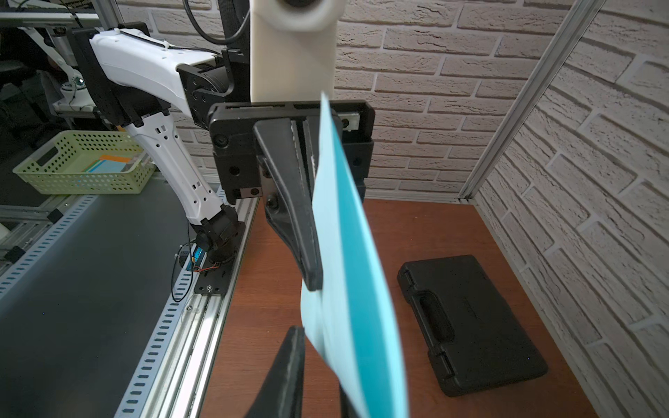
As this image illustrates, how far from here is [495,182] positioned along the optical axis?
73.9 centimetres

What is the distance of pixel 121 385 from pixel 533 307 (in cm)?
86.6

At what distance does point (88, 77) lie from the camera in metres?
0.319

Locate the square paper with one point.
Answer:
(347, 253)

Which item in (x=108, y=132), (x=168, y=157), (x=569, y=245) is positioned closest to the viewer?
(x=168, y=157)

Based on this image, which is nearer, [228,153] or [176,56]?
[228,153]

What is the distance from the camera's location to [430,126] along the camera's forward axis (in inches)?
27.50

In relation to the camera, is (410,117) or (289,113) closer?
(289,113)

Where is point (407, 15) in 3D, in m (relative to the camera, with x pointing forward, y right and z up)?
(0.527, 0.186, 0.400)

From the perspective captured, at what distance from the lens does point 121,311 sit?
1.623 ft

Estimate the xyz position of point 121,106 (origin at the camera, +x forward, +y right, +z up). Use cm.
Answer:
(34.9, -30.2, 13.9)

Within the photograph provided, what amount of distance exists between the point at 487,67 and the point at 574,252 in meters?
0.450

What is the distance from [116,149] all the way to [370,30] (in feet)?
2.974

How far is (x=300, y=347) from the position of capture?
3.33 inches

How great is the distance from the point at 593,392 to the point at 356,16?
2.847 ft

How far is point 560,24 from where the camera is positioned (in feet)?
1.752

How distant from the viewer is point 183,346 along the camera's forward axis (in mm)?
459

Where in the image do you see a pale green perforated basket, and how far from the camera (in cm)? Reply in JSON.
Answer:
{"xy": [79, 181], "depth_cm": 67.4}

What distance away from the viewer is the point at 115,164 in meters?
0.783
